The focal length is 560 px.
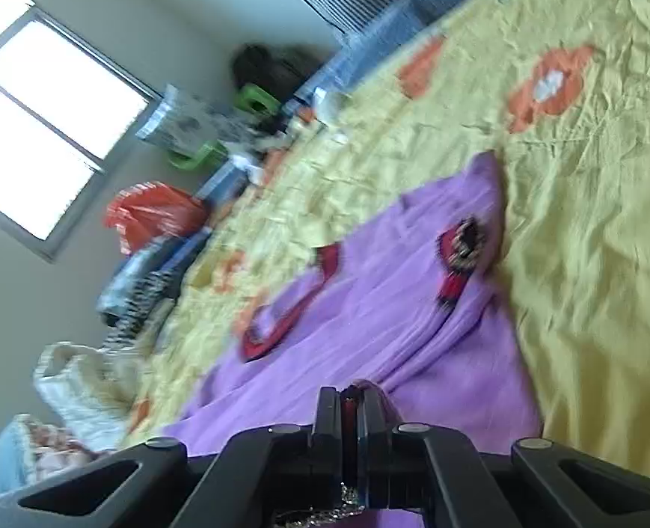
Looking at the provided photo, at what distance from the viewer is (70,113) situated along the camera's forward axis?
8.529ft

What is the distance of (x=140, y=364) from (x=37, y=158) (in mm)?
1930

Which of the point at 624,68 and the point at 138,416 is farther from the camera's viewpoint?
the point at 138,416

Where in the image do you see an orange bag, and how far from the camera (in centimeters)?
(151, 209), 181.8 centimeters

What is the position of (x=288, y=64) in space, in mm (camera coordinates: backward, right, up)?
(-2942, -207, 1096)

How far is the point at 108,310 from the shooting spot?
1.551m

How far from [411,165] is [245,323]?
0.277 meters

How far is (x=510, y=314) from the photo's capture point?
29.8 centimetres

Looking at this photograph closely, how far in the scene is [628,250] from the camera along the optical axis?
25.1 centimetres

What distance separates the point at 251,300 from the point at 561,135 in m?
0.452

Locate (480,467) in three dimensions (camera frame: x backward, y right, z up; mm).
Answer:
(-80, 24, -31)

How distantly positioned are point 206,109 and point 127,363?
2.034 meters

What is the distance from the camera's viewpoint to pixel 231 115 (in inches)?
109.92

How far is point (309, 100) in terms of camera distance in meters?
1.294

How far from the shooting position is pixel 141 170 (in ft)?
8.866

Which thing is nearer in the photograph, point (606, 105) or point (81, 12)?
point (606, 105)

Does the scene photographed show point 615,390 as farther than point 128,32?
No

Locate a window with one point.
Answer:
[1, 106]

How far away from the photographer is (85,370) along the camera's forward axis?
37.96 inches
